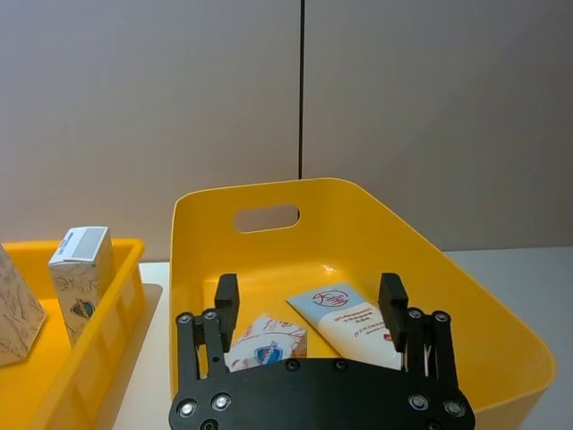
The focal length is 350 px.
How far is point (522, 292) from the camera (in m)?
0.423
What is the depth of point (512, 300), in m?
0.412
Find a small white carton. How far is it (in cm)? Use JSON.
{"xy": [82, 268], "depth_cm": 29.0}
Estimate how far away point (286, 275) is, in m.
0.442
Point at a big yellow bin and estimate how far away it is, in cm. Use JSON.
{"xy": [345, 237], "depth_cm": 42.8}
